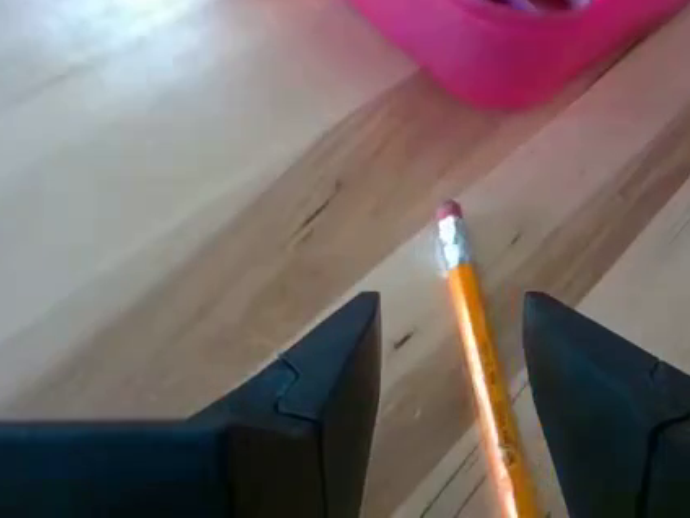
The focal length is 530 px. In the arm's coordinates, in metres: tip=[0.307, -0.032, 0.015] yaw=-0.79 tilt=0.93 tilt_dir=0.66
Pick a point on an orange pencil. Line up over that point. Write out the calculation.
Orange pencil: at (476, 346)
Spot straight below the gripper: (436, 360)
Gap right in the image: about 0.009 m
Gap up in the image: about 0.002 m
Image right, in the arm's axes = (cos(yaw), sin(yaw)) = (cos(-0.79), sin(-0.79)) = (0.704, -0.710)
Image up, in the arm's axes = (-sin(yaw), cos(yaw)) = (0.710, 0.704)
Move = gap right * image right + gap up * image up = 0.009 * (0.704, -0.710) + 0.002 * (0.710, 0.704) = (0.008, -0.005) m
Goal = tip + move = (0.307, -0.032) + (0.008, -0.005) = (0.315, -0.037) m
Length of the move = sqrt(0.008^2 + (-0.005)^2) = 0.009 m
Lined up already (within 0.02 m)? 0.009 < 0.02, so yes
